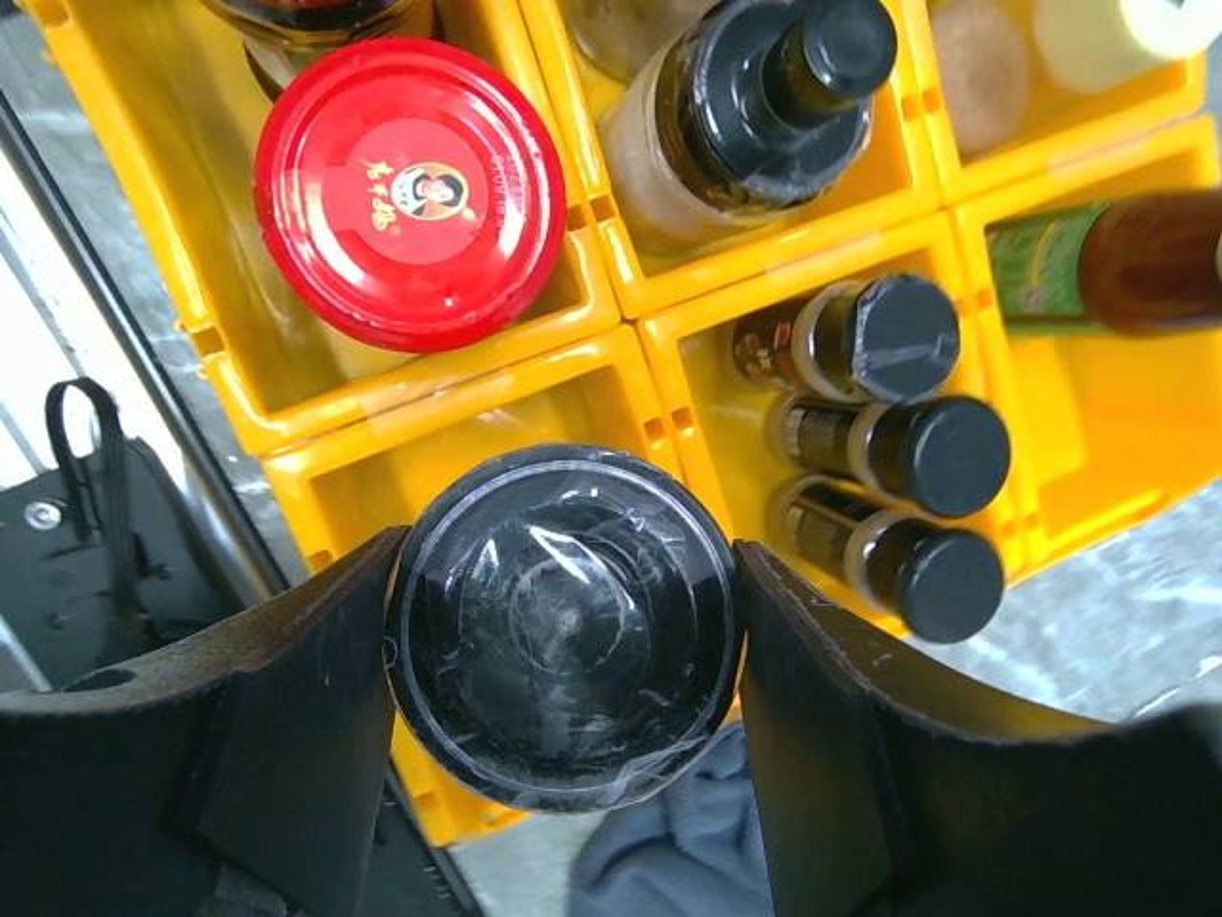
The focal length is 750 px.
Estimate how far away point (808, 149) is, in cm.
20.1
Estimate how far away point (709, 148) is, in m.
0.198
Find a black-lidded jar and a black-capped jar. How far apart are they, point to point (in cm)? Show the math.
Black-lidded jar: at (940, 577), depth ≈ 24.5 cm
Black-capped jar: at (940, 453), depth ≈ 23.9 cm
Difference across the image ≈ 4.1 cm
Depth difference = 24.5 - 23.9 = 0.6 cm
Distance = sqrt(difference across the image^2 + depth difference^2) = sqrt(4.1^2 + 0.6^2) = 4.1 cm
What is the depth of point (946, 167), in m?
0.252
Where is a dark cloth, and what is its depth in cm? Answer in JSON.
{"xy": [680, 854], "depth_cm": 33.6}
